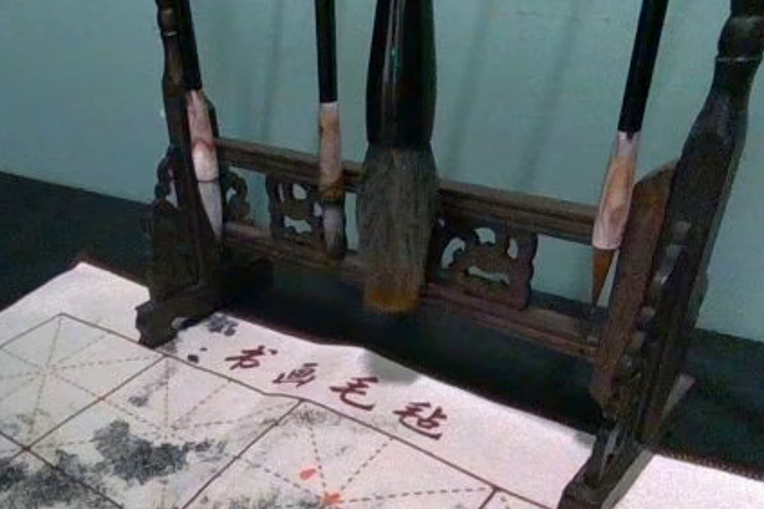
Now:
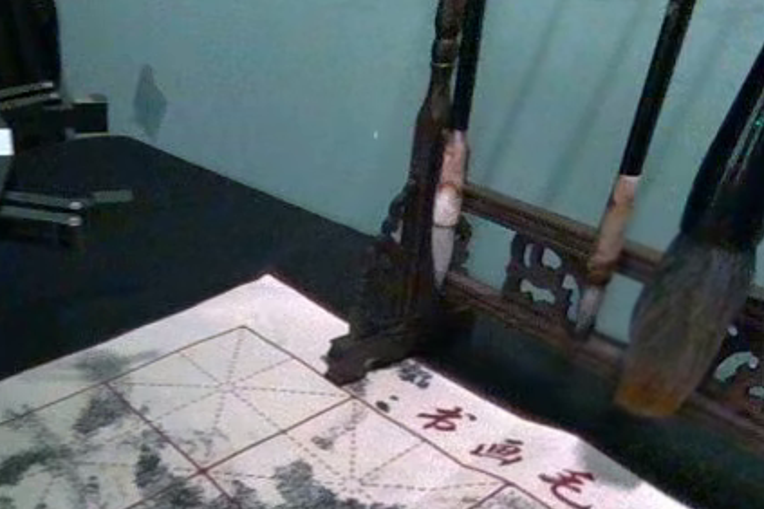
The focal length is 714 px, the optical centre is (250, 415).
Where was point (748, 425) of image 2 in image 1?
[471, 301]
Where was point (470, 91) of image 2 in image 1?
[195, 52]
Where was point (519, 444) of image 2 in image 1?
[314, 366]
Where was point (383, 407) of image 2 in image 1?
[194, 358]
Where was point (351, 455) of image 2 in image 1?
[164, 406]
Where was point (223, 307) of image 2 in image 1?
[41, 300]
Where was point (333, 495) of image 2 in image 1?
[148, 444]
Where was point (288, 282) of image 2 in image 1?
[101, 266]
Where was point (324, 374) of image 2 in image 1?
[138, 341]
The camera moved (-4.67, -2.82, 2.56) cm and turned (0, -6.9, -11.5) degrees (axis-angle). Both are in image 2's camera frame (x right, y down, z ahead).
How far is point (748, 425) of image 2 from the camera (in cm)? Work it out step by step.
Match in image 1: (471, 301)
Lens distortion: small
Corrected for the turn = (471, 301) rotated by (0, 6.9, 11.5) degrees = (588, 353)
Parallax in x = 588 - 748 = -160 px
Pixels from centre = 588 - 250 = 338 px
Depth = (focal length · move right - pixels from centre · move ahead) / parallax = (714 · (-4.67) - 338 · 2.56) / (-160) = (-3334.38 - 865.28) / (-160) = -4199.66 / (-160) = 26.2 cm
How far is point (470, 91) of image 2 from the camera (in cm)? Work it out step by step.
Match in image 1: (195, 52)
Lens distortion: small
Corrected for the turn = (195, 52) rotated by (0, 6.9, 11.5) degrees = (354, 55)
Parallax in x = 354 - 470 = -116 px
Pixels from centre = 354 - 250 = 104 px
Depth = (focal length · move right - pixels from centre · move ahead) / parallax = (714 · (-4.67) - 104 · 2.56) / (-116) = (-3334.38 - 266.24) / (-116) = -3600.62 / (-116) = 31.0 cm
